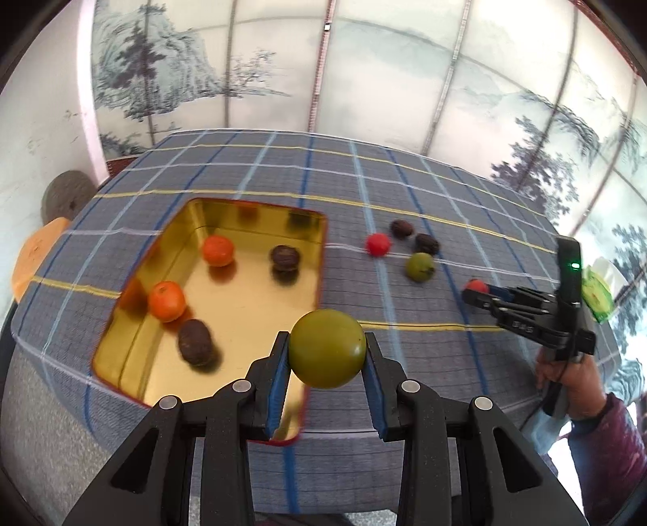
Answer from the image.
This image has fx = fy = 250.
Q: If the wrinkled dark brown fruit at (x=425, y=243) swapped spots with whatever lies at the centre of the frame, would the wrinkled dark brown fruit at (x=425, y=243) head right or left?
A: Left
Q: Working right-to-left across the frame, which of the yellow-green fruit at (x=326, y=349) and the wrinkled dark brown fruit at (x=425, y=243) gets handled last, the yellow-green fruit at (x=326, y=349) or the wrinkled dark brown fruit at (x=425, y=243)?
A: The yellow-green fruit
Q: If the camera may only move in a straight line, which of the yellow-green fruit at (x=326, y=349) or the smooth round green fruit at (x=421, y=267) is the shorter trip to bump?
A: The yellow-green fruit
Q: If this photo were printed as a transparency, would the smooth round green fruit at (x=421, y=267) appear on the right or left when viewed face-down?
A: Left
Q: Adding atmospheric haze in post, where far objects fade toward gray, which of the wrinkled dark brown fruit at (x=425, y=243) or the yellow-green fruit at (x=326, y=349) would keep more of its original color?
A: The yellow-green fruit
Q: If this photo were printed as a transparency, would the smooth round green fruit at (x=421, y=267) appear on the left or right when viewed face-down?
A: Left
